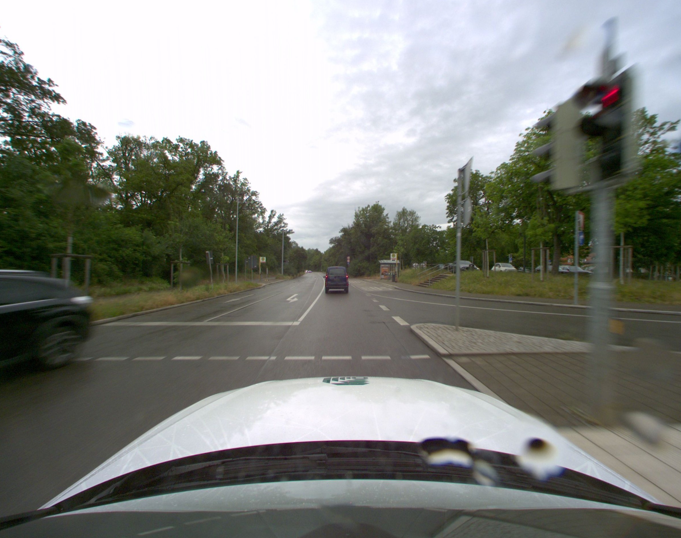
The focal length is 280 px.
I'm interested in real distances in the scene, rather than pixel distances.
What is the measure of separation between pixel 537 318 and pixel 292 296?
11.9 meters

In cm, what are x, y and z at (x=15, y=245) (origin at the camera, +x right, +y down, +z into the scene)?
(-1534, -111, 1317)

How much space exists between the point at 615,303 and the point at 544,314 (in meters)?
4.53

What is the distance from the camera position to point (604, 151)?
100 inches

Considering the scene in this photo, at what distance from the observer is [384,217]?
61569mm

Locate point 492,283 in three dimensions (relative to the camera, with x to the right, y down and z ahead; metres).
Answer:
(9.19, 0.85, 16.67)

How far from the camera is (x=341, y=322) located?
8138 mm

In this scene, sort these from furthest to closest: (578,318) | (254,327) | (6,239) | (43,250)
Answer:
(43,250) → (6,239) → (578,318) → (254,327)

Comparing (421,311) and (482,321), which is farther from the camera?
(421,311)

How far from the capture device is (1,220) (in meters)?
12.7

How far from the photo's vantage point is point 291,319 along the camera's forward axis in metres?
8.68

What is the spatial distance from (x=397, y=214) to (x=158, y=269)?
43821 mm

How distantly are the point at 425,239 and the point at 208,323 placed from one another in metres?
23.5

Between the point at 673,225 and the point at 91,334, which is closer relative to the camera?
the point at 91,334

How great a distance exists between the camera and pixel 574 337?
5.74 meters

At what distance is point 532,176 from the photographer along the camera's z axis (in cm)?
310

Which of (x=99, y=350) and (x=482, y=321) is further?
(x=482, y=321)

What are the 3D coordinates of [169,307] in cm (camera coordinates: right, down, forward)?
(-726, 160, 1181)

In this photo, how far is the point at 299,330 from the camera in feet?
23.1

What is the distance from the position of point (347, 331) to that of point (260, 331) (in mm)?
2204

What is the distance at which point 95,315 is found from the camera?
5.26 meters

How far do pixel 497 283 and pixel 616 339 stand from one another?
36.9ft

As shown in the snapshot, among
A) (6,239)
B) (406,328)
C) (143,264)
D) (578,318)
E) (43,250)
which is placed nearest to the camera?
(406,328)
